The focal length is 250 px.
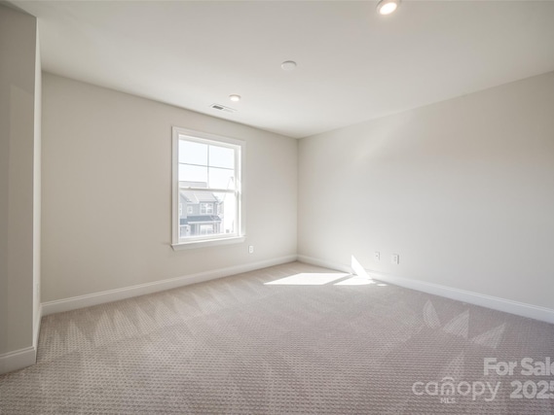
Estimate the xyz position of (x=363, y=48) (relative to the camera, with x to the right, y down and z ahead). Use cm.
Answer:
(71, -131, 208)

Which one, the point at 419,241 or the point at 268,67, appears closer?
the point at 268,67

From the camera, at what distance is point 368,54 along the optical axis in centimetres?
218

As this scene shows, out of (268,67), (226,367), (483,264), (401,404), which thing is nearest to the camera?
(401,404)

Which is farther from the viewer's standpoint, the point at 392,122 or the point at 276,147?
the point at 276,147

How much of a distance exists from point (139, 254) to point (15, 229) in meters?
1.44

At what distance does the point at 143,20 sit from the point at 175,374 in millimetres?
2486

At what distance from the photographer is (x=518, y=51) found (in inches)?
84.0

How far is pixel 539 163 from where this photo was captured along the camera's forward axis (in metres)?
2.53

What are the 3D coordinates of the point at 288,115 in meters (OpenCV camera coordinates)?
(0.16, -1.34, 3.65)

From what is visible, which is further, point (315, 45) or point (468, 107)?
point (468, 107)

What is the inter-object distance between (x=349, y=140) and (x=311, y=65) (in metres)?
2.01

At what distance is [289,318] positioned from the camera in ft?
8.38

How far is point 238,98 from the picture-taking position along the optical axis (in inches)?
122

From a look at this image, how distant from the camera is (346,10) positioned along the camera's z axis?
1.68 meters

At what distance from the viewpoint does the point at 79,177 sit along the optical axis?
264cm

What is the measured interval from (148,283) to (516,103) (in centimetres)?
458

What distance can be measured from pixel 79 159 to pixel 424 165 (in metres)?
4.08

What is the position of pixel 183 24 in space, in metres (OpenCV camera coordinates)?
(-0.68, -1.33, 1.82)

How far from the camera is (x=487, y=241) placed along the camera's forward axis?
283cm

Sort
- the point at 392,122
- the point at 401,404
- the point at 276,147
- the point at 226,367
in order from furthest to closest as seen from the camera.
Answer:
the point at 276,147 > the point at 392,122 > the point at 226,367 > the point at 401,404

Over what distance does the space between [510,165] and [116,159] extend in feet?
14.1

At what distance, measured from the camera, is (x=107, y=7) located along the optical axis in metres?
1.67
